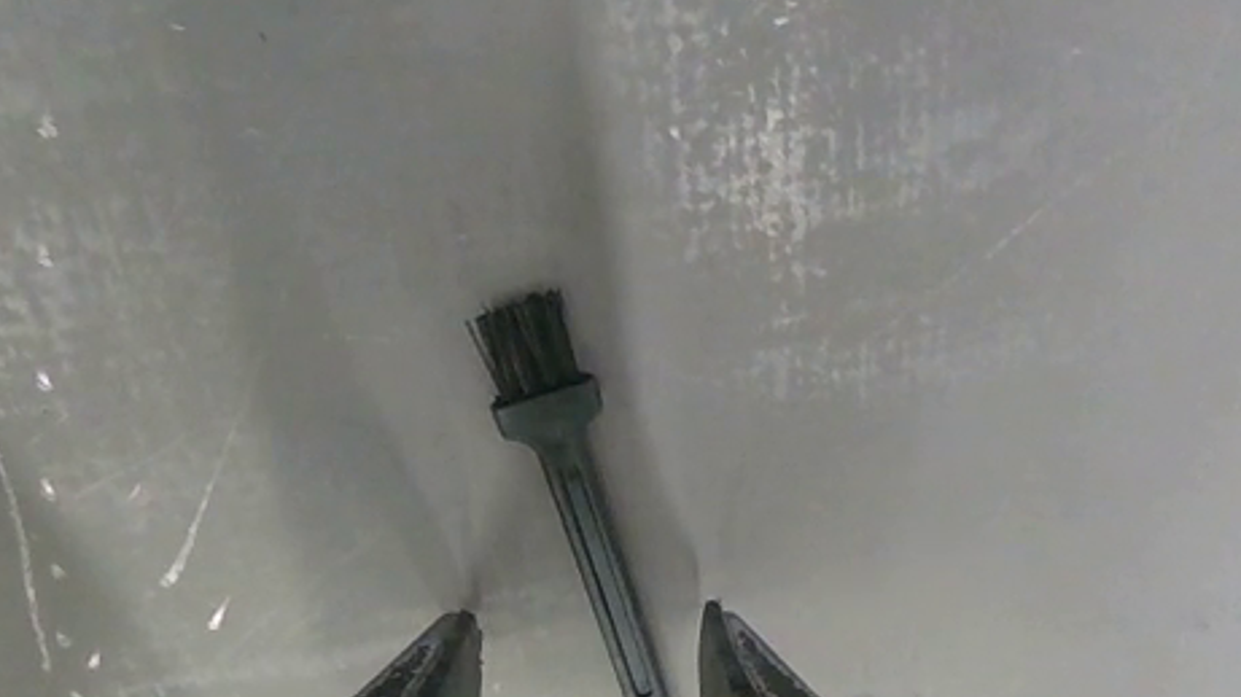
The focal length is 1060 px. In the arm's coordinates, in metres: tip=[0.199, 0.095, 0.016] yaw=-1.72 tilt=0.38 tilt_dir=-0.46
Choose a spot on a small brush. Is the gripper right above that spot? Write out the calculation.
Small brush: pixel (577, 520)
Spot straight below the gripper: (585, 605)
Gap right in the image: about -0.001 m
Gap up in the image: about 0.015 m
Image right, in the arm's axes = (cos(yaw), sin(yaw)) = (cos(-1.72), sin(-1.72)) = (-0.149, -0.989)
Image up, in the arm's axes = (-sin(yaw), cos(yaw)) = (0.989, -0.149)
Move = gap right * image right + gap up * image up = -0.001 * (-0.149, -0.989) + 0.015 * (0.989, -0.149) = (0.015, -0.001) m
Target = tip + move = (0.199, 0.095) + (0.015, -0.001) = (0.214, 0.094) m
Distance to move = sqrt(0.015^2 + (-0.001)^2) = 0.015 m
Lined up (within 0.02 m)? 0.015 < 0.02, so yes
